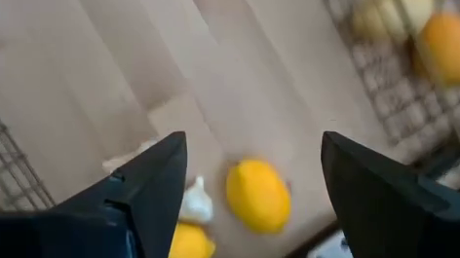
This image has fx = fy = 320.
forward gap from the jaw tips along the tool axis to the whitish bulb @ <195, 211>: 11.6 centimeters.
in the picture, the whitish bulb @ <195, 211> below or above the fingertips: Below.
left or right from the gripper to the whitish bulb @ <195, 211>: Left.
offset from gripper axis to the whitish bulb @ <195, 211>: Left 3.7 centimeters, down 12.9 centimeters.
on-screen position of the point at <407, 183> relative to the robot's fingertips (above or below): Below.
